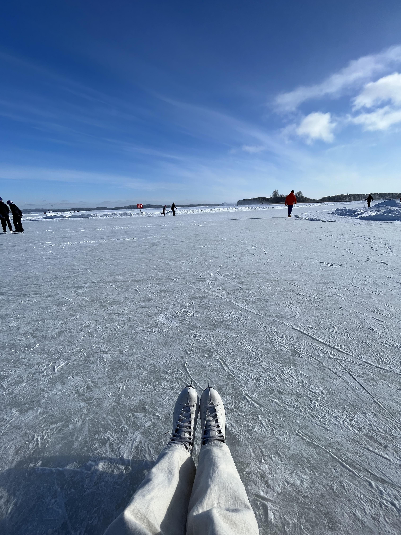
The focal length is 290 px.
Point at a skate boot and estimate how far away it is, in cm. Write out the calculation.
Position in the image: (185, 419)
Edges: (182, 445), (191, 383)
Apparent span = sqrt((191 - 182)**2 + (445 - 383)**2) = 63 px
Physical span ~ 22.0 cm
Distance = focal length * physical span / apparent span = 290 * 22.0 / 63 = 101.3 cm
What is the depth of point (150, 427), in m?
1.037
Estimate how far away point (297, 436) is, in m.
0.979
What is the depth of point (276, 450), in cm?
93.9
